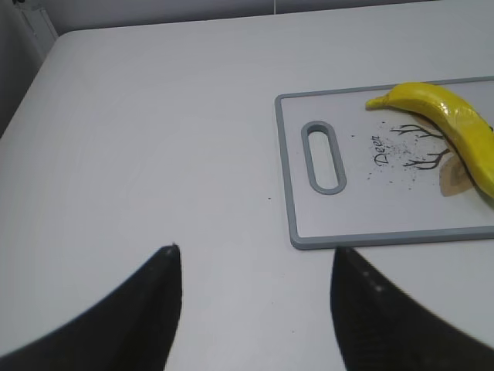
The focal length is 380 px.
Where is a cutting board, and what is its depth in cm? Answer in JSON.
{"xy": [394, 187], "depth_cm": 40.3}
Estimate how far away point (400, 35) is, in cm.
58.5
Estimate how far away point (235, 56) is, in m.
0.58
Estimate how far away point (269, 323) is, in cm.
33.2
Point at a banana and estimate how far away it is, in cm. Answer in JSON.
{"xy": [465, 129], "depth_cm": 40.9}
